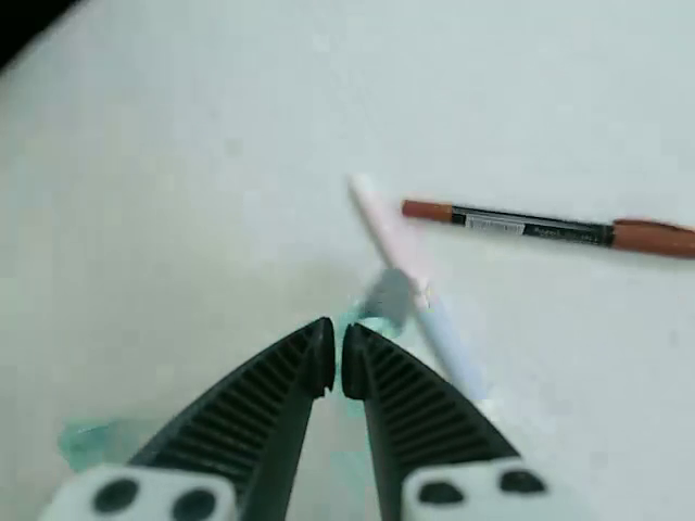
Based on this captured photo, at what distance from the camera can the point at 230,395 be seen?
3.93 inches

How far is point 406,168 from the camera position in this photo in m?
0.251

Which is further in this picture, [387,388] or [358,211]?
[358,211]

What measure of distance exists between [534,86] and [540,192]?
0.167 ft

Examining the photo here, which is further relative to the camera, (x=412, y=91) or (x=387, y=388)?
(x=412, y=91)

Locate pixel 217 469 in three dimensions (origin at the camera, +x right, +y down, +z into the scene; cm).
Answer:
(-2.0, 3.6, 8.2)

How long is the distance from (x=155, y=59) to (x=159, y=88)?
1.6cm

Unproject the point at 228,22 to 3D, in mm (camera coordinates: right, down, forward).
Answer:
(-60, -123, 265)

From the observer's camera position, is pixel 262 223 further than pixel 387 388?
Yes

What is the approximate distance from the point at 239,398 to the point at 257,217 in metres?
0.179

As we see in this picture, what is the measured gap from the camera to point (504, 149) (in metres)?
0.242

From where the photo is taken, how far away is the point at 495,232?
9.50 inches

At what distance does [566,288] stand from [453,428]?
6.73 inches

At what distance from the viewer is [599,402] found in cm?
23.9

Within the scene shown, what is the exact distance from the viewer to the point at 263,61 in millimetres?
262

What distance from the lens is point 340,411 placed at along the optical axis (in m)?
0.259

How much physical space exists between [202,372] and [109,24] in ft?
0.669

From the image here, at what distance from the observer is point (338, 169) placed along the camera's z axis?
25.8cm

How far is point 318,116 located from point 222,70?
6.0cm

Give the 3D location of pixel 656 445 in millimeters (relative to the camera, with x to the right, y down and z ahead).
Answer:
(149, 91, 232)

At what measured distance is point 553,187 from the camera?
238mm
